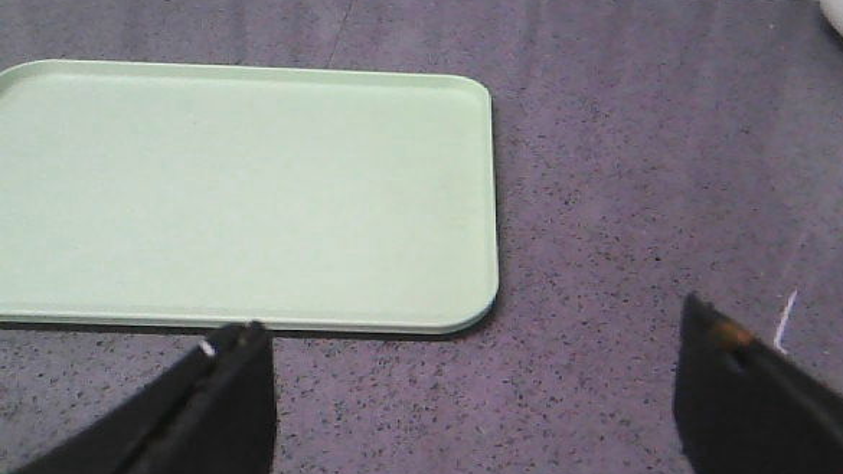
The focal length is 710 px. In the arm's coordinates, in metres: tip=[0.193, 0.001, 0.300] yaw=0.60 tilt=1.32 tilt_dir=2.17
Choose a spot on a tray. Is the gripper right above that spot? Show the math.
Tray: at (177, 195)
Spot straight below the gripper: below the picture
Offset right in the picture ≈ -0.182 m
Offset up in the picture ≈ 0.283 m
Picture right, in the arm's axes = (cos(yaw), sin(yaw)) = (cos(0.60), sin(0.60)) = (0.825, 0.565)
Picture up, in the arm's axes = (-sin(yaw), cos(yaw)) = (-0.565, 0.825)
Move = offset right × picture right + offset up × picture up = -0.182 × (0.825, 0.565) + 0.283 × (-0.565, 0.825) = (-0.310, 0.131) m
New position = tip + move = (0.193, 0.001) + (-0.310, 0.131) = (-0.117, 0.132) m
Distance to move = √((-0.310)² + 0.131²) = 0.337 m
Lined up (within 0.02 m)? 0.337 ≥ 0.02, so no
